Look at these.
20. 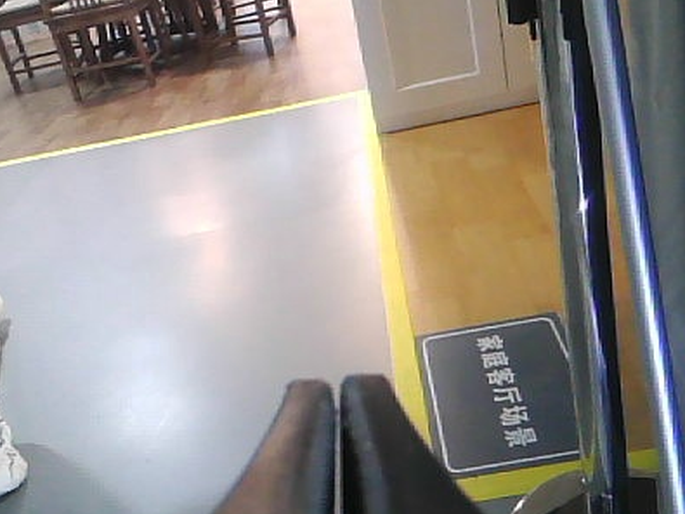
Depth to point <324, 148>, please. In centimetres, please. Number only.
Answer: 278
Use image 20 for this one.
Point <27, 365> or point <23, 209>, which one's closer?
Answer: point <27, 365>
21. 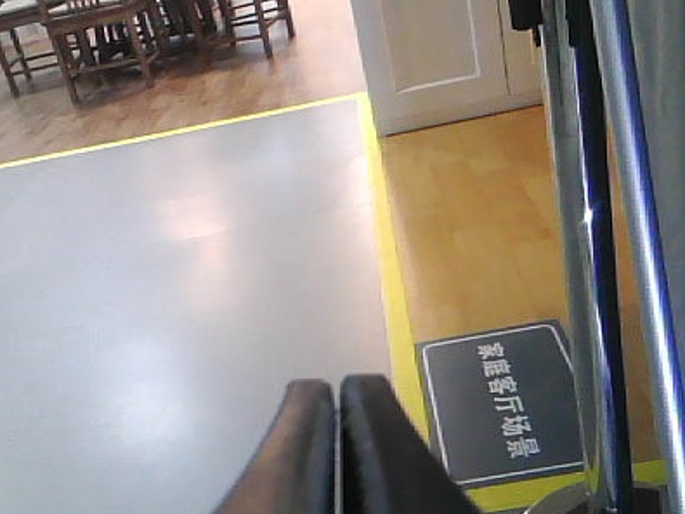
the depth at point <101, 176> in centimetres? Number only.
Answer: 300
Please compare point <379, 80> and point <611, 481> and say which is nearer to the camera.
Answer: point <611, 481>
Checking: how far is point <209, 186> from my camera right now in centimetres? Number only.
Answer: 276
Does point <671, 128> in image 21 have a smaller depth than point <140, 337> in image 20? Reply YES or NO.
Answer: YES
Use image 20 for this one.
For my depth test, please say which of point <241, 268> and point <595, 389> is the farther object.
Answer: point <241, 268>
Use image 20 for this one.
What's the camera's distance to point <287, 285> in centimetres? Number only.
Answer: 202
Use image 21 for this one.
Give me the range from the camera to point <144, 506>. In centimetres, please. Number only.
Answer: 153
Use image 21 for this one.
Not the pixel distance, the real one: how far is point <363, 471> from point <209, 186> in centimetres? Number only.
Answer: 271
